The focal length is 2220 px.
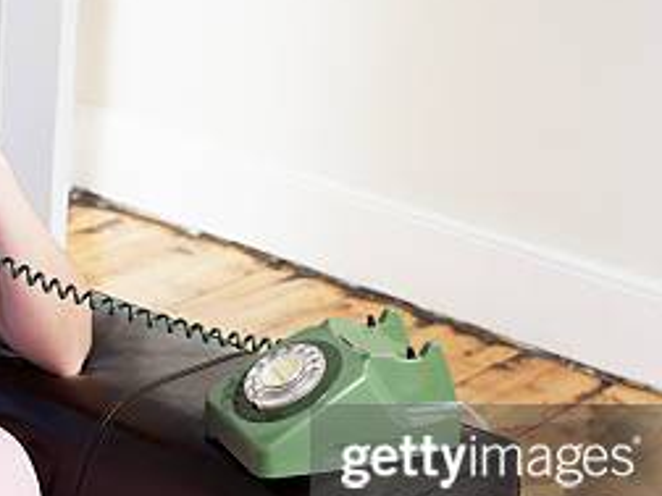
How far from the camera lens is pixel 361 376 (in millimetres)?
1945

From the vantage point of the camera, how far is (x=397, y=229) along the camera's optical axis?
3853 millimetres

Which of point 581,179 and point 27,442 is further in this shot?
point 581,179

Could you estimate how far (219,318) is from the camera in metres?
3.75

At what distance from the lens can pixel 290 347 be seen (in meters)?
2.01

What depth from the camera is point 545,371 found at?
11.9 ft

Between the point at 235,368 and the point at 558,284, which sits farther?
the point at 558,284

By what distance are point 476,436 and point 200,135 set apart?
2191 mm

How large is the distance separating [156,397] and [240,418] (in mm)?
131

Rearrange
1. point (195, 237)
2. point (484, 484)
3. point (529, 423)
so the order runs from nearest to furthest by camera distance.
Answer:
point (484, 484), point (529, 423), point (195, 237)

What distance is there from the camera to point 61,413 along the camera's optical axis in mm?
2027

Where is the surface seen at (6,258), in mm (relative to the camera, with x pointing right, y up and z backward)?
(-301, -10, -2050)

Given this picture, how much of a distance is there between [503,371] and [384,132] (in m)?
0.50

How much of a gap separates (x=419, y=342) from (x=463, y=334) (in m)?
0.09

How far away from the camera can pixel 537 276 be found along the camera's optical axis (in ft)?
12.1

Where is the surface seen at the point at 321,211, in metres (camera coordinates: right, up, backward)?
(-0.02, 0.06, -3.95)

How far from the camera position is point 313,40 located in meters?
3.90

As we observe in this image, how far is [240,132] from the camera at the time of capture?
4.06 metres

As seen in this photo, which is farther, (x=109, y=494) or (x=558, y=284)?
(x=558, y=284)

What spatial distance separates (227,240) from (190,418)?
2.12 meters

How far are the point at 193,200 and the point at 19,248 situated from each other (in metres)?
2.08

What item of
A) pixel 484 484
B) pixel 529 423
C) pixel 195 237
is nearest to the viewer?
pixel 484 484

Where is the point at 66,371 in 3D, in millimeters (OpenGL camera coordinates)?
(-248, -116, -2081)
